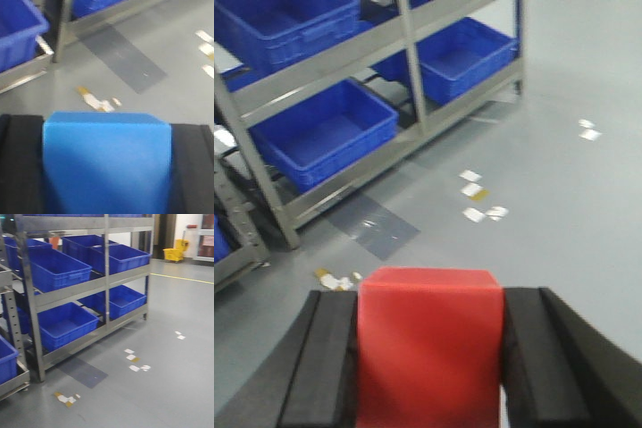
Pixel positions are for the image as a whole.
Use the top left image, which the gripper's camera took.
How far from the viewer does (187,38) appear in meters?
1.61

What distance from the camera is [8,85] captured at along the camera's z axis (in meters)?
1.23

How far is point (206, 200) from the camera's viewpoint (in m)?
0.09

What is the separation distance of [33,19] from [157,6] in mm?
819

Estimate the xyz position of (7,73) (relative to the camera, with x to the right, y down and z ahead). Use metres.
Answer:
(-0.296, -0.097, 1.141)

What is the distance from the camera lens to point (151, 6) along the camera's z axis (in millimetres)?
1706

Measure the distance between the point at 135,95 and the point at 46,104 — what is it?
316 mm

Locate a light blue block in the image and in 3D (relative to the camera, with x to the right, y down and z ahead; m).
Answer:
[107, 180], at (0.000, 0.020, 0.110)

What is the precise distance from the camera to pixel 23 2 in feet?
3.41

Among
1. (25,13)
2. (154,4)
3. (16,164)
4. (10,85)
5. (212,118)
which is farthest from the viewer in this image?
(154,4)

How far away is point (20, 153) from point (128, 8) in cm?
146.8

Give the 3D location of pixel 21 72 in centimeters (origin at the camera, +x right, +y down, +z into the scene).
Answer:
(-26.3, -10.6, 118.2)

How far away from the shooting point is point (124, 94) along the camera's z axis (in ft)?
4.52

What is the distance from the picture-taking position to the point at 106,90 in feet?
4.50

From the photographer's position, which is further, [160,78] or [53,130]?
[160,78]

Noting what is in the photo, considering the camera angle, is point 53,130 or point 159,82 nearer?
point 53,130

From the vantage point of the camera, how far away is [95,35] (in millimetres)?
1526
